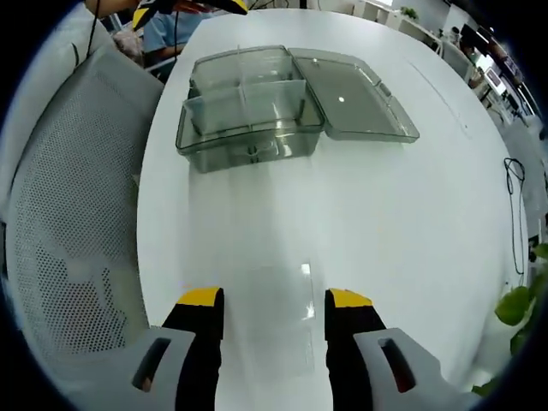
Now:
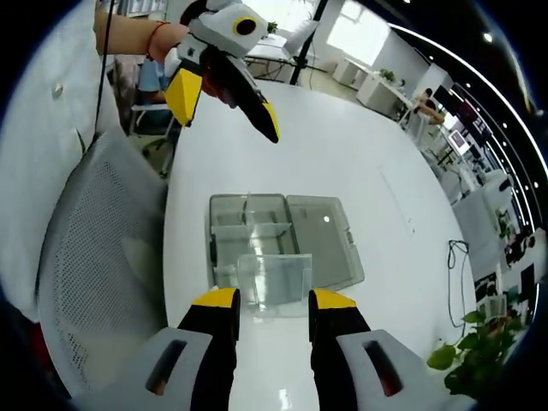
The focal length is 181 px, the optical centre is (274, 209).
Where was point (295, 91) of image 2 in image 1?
[306, 11]
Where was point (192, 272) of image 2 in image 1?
[173, 143]
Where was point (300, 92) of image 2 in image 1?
[311, 12]
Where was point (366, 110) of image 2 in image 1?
[388, 28]
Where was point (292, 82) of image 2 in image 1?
[302, 7]
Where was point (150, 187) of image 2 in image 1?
[144, 87]
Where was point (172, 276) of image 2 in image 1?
[152, 154]
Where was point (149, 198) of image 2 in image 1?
[142, 95]
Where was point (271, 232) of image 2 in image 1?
[275, 87]
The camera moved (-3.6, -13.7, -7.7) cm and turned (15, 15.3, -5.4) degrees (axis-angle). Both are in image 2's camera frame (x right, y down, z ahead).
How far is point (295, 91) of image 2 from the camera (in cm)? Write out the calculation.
Match in image 1: (306, 11)
Lens distortion: too large to triangulate
Depth ≈ 64.3 cm
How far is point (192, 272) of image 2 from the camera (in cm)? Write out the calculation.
Match in image 1: (173, 143)
Lens distortion: too large to triangulate
Depth ≈ 23.2 cm
